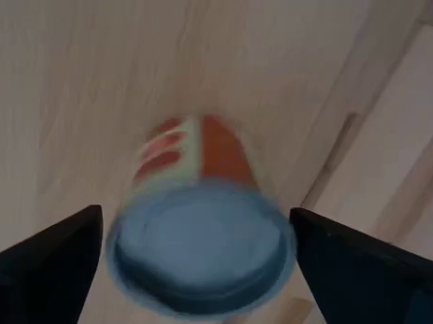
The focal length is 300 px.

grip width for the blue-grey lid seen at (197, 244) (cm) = 6.4
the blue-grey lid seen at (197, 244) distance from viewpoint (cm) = 10.5
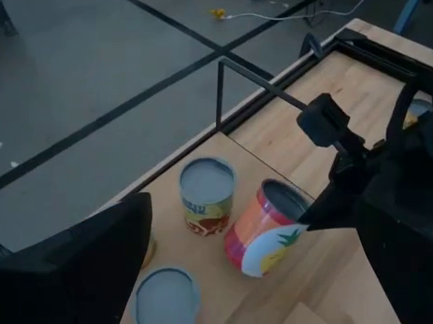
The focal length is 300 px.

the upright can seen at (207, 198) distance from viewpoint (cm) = 33.1
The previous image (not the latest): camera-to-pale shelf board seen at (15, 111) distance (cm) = 14.5
